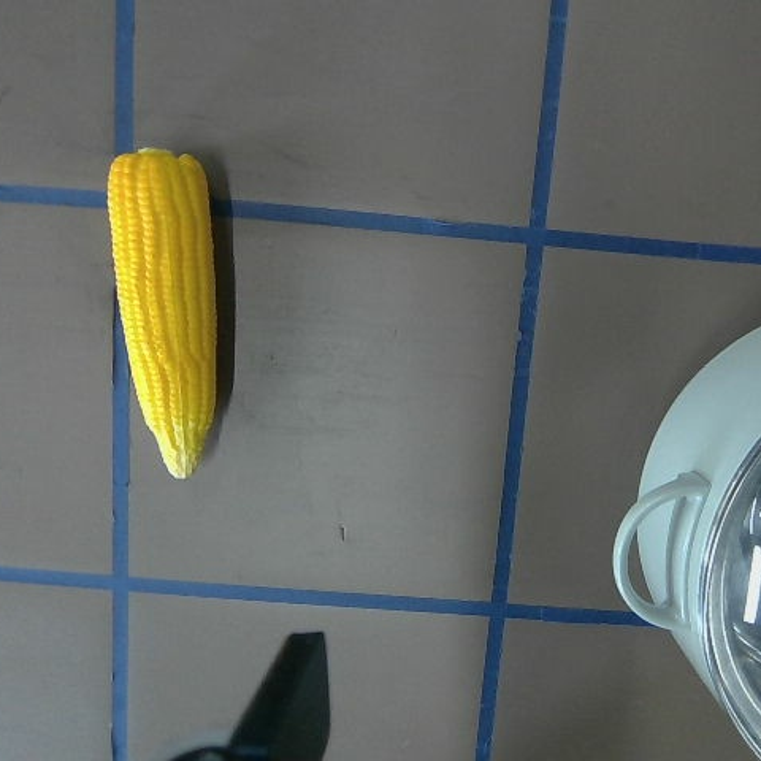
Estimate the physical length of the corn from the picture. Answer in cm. 18 cm.
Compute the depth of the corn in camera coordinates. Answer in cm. 38 cm.
